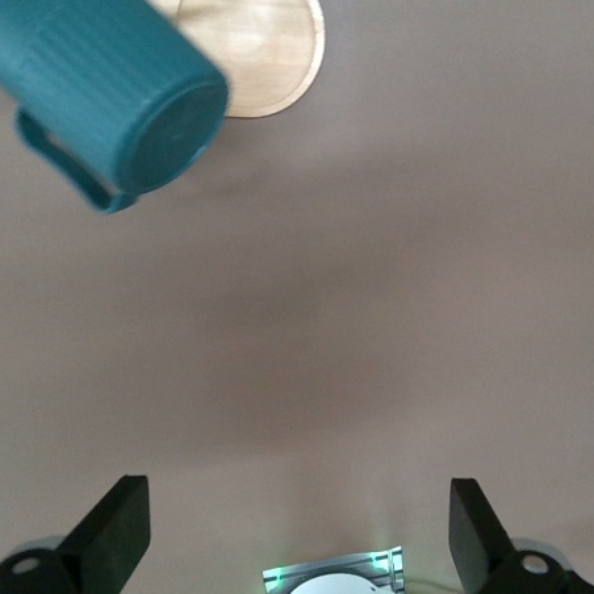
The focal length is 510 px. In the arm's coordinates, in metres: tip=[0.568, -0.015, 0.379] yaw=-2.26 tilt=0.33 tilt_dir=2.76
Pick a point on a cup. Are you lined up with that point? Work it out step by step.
Cup: at (124, 104)
Where the gripper would land: (281, 209)
Offset right in the picture ≈ -0.062 m
Offset up in the picture ≈ 0.113 m
Picture right, in the arm's axes = (cos(yaw), sin(yaw)) = (cos(-2.26), sin(-2.26)) = (-0.636, -0.772)
Picture up, in the arm's axes = (-sin(yaw), cos(yaw)) = (0.772, -0.636)
Move = offset right × picture right + offset up × picture up = -0.062 × (-0.636, -0.772) + 0.113 × (0.772, -0.636) = (0.127, -0.024) m
New position = tip + move = (0.568, -0.015) + (0.127, -0.024) = (0.695, -0.039) m
Distance to move = √(0.127² + (-0.024)²) = 0.129 m
Lined up (within 0.02 m)? 0.129 ≥ 0.02, so no
